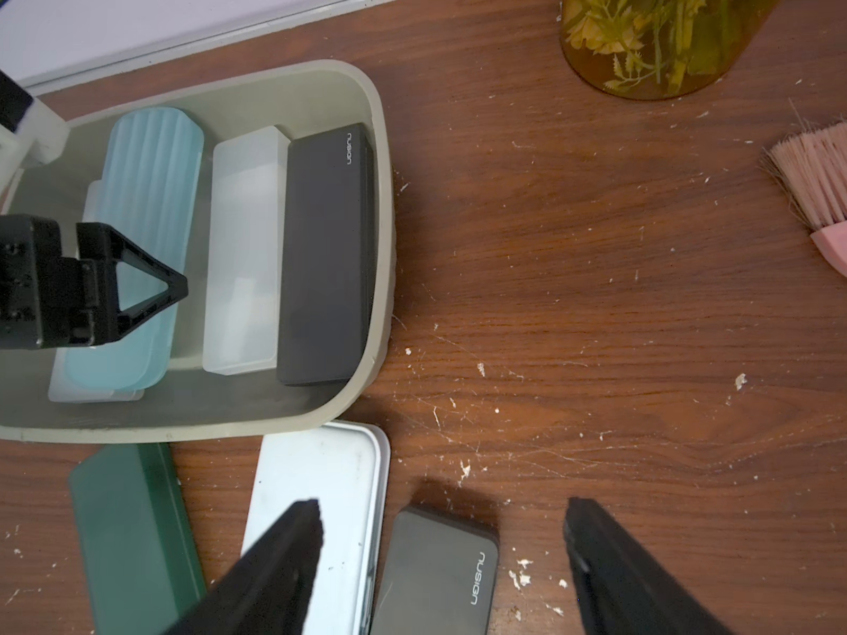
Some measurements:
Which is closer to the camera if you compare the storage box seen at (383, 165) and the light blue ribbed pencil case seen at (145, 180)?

The storage box

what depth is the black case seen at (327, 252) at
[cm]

Approx. 27.8 centimetres

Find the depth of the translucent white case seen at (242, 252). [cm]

Approx. 30.0 centimetres

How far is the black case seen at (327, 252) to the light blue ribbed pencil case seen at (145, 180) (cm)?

Approx. 16.6 centimetres

